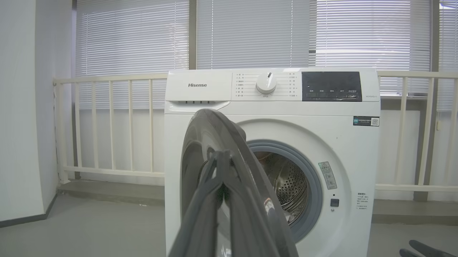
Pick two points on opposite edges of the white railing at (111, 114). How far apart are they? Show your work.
Physical span ≈ 69.8 cm
Endpoints: (110, 76), (114, 174)
Span in pixels = √((114 - 110)² + (174 - 76)²) = 98 px
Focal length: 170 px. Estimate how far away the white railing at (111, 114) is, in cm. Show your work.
Depth = focal length · physical span / span in pixels = 170 · 69.8 / 98 = 121.1 cm
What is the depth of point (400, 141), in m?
1.19
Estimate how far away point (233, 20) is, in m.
1.15
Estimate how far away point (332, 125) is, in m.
0.45
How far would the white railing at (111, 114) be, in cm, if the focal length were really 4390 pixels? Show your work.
Depth = focal length · physical span / span in pixels = 4390 · 69.8 / 98 = 3126.8 cm
